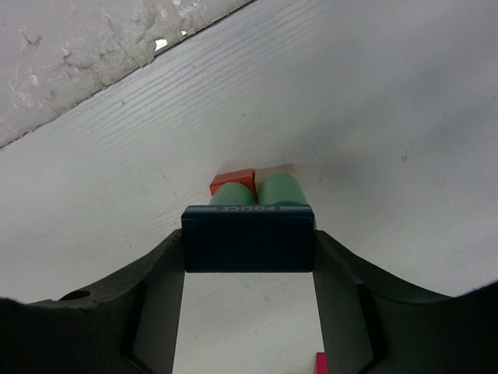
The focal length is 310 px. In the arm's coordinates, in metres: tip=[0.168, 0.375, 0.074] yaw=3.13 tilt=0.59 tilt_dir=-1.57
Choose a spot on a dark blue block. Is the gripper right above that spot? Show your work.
Dark blue block: at (237, 238)
Going straight down, the gripper lands at: (252, 228)
Gap right in the picture ~ -0.007 m
Gap up in the picture ~ 0.001 m
Picture right, in the arm's axes = (cos(yaw), sin(yaw)) = (cos(3.13), sin(3.13)) = (-1.000, 0.012)
Picture up, in the arm's axes = (-sin(yaw), cos(yaw)) = (-0.012, -1.000)
Move = gap right * picture right + gap up * picture up = -0.007 * (-1.000, 0.012) + 0.001 * (-0.012, -1.000) = (0.007, -0.001) m
New position = tip + move = (0.168, 0.375) + (0.007, -0.001) = (0.175, 0.374) m
Length of the move = sqrt(0.007**2 + (-0.001)**2) = 0.007 m
Lined up (within 0.02 m)? 0.007 < 0.02, so yes
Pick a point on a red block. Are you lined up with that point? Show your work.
Red block: at (244, 177)
Going straight down, the gripper lands at: (252, 228)
Gap right in the picture ~ -0.007 m
Gap up in the picture ~ 0.009 m
Picture right, in the arm's axes = (cos(yaw), sin(yaw)) = (cos(3.13), sin(3.13)) = (-1.000, 0.012)
Picture up, in the arm's axes = (-sin(yaw), cos(yaw)) = (-0.012, -1.000)
Move = gap right * picture right + gap up * picture up = -0.007 * (-1.000, 0.012) + 0.009 * (-0.012, -1.000) = (0.007, -0.009) m
New position = tip + move = (0.168, 0.375) + (0.007, -0.009) = (0.175, 0.366) m
Length of the move = sqrt(0.007**2 + (-0.009)**2) = 0.011 m
Lined up (within 0.02 m)? 0.011 < 0.02, so yes
